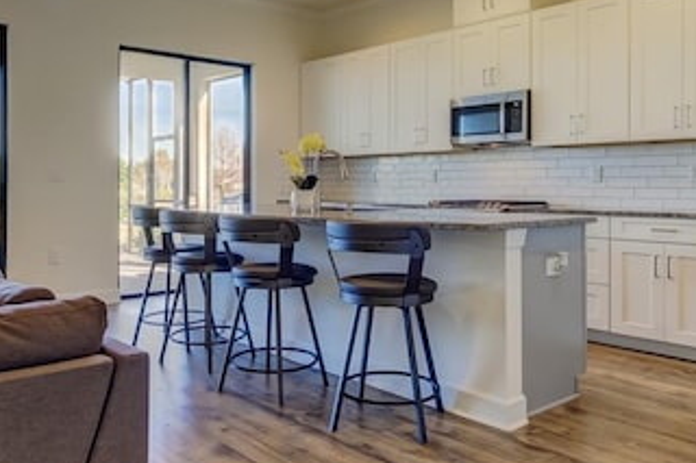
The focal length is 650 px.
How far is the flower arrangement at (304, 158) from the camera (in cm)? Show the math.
Edge pixels: (306, 134), (306, 190)
True size ≈ 34.6 cm
Size in the image = 190 − 134 = 56 px
Distance = focal length × true size / size in the image = 650 × 34.6 / 56 = 401.6 cm
